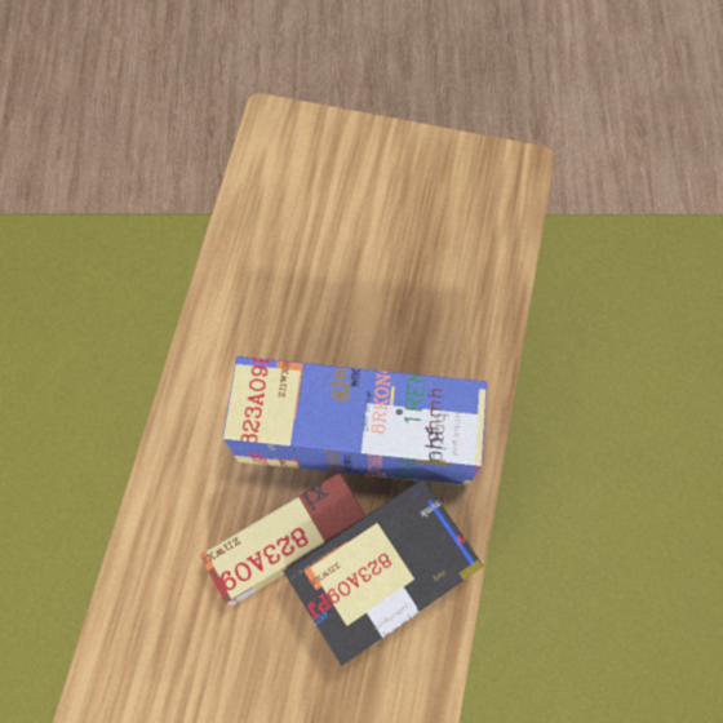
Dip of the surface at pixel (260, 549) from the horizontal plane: 0 deg
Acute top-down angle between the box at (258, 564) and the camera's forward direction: 59 deg
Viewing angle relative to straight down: 19 deg
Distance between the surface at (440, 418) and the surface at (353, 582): 9.9 cm
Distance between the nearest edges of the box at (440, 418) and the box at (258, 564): 0.5 cm
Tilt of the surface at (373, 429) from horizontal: 0 deg
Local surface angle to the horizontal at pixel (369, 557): 0 deg
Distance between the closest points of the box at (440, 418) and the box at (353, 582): 0.7 cm
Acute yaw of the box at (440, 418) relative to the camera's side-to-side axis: 6 deg
